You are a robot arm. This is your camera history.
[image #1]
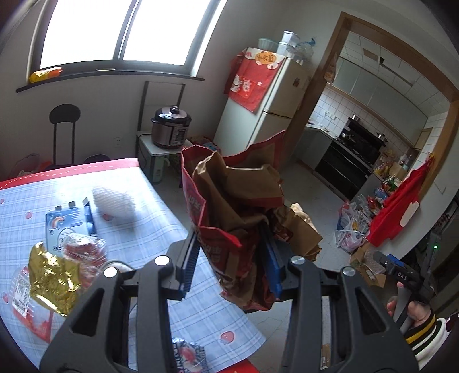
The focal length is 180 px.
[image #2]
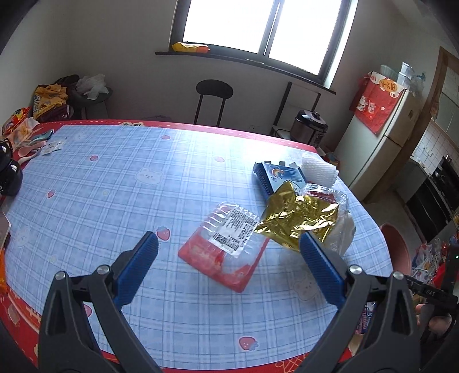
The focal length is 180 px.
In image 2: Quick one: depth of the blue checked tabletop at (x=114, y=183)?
About 337 mm from the camera.
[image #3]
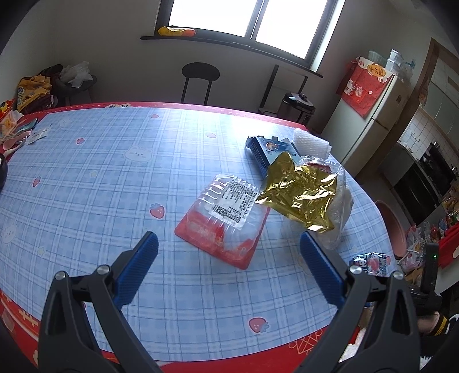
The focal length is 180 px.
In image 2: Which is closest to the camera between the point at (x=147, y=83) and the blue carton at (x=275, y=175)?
Looks like the blue carton at (x=275, y=175).
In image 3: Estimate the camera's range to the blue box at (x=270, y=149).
I'd say 392 mm.
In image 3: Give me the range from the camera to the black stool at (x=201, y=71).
Depth: 945 mm.
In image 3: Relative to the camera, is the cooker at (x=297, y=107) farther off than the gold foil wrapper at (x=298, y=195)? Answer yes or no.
Yes
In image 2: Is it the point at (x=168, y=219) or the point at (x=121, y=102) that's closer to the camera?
Looks like the point at (x=168, y=219).
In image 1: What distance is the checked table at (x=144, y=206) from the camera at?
Its depth is about 416 mm.
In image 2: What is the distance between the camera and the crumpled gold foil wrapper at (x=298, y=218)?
That's 292 mm.
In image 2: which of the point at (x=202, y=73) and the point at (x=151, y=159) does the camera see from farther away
The point at (x=202, y=73), I'd say.
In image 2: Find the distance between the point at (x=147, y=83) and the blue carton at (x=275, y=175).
Looks like 1170 mm.
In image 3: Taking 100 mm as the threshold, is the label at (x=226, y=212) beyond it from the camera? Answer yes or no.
Yes
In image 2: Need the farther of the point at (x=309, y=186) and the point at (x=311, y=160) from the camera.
Probably the point at (x=311, y=160).
